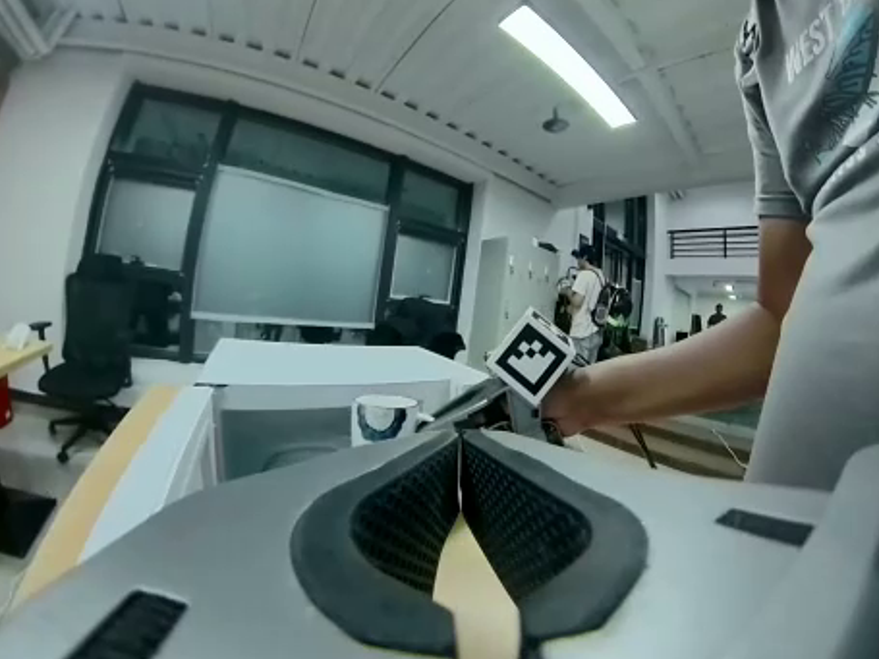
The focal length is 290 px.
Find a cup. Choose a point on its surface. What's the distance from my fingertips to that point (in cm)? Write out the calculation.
Where the fingertips would meet: at (479, 428), depth ≈ 11.0 cm
Cup: at (383, 420), depth ≈ 28.1 cm
Forward = object depth − fingertip depth = 28.1 − 11.0 = 17.1 cm
Right of the fingertips ≈ -8.5 cm
Down from the fingertips ≈ 7.6 cm
Total distance = √(forward² + right² + down²) = √(17.1² + (-8.5)² + 7.6²) = 20.6 cm
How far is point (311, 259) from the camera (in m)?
2.598
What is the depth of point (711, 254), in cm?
380.0
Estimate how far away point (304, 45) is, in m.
1.730
